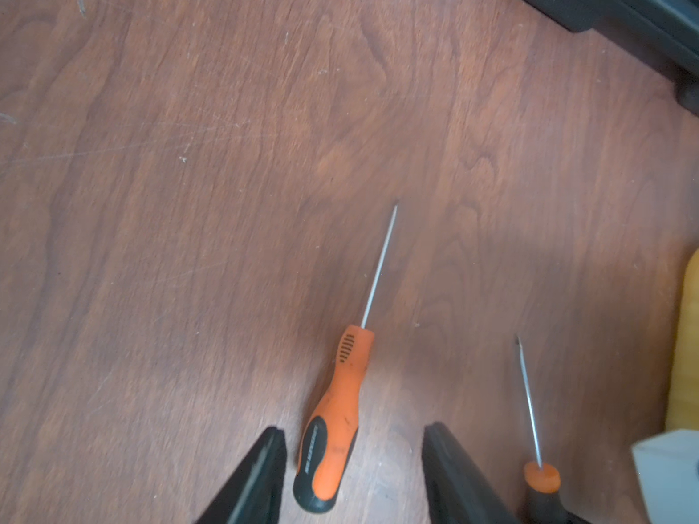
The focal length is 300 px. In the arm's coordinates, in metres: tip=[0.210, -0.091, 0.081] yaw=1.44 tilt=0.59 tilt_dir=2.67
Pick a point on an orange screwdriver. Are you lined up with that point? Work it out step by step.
Orange screwdriver: pixel (345, 387)
Where the gripper would land: (332, 380)
Offset right in the picture ≈ 0.006 m
Offset up in the picture ≈ -0.002 m
Picture right, in the arm's axes = (cos(yaw), sin(yaw)) = (cos(1.44), sin(1.44)) = (0.130, 0.991)
Picture up, in the arm's axes = (-sin(yaw), cos(yaw)) = (-0.991, 0.130)
Move = offset right * picture right + offset up * picture up = 0.006 * (0.130, 0.991) + (-0.002) * (-0.991, 0.130) = (0.003, 0.006) m
Target = tip + move = (0.210, -0.091) + (0.003, 0.006) = (0.213, -0.085) m
Distance to move = sqrt(0.003^2 + 0.006^2) = 0.007 m
Lined up (within 0.02 m)? 0.007 < 0.02, so yes
